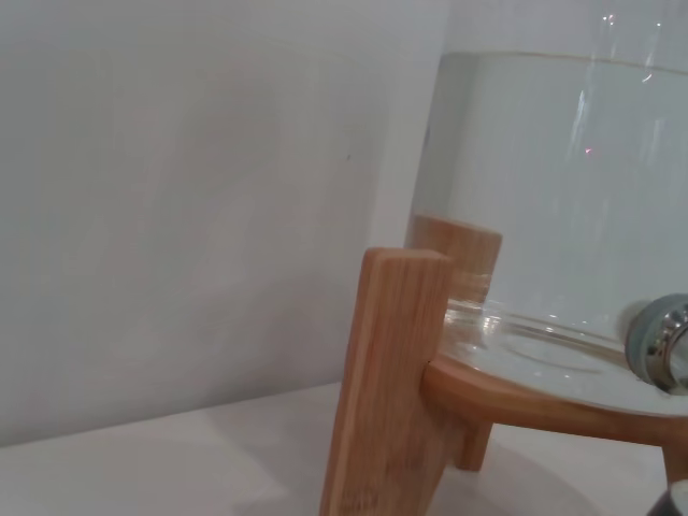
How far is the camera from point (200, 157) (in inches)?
14.73

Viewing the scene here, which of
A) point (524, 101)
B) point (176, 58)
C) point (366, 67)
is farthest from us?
point (366, 67)

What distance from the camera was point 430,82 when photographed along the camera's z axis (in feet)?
1.574

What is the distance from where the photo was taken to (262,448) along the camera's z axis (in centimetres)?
37.3

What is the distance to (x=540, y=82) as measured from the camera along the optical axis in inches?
9.15

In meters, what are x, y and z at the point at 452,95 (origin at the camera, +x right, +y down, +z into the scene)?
(0.045, -0.065, 0.257)

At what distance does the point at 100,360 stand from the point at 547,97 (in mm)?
273

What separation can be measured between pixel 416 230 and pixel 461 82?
0.209 feet

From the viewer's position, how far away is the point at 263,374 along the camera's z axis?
45.4 cm

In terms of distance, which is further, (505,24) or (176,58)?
(176,58)

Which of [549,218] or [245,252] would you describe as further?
[245,252]

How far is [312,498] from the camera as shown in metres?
0.334

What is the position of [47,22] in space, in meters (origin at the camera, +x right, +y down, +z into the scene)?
(-0.132, -0.109, 0.302)

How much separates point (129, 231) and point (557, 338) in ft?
0.755

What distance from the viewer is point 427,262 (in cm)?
23.7

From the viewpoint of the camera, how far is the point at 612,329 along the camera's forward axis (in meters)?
0.237

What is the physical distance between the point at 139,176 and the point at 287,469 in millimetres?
177

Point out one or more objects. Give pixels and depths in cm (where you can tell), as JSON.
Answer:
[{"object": "faucet", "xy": [667, 346], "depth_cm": 21.1}, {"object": "cup", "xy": [677, 498]}, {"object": "jar", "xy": [570, 215], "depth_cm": 23.8}]
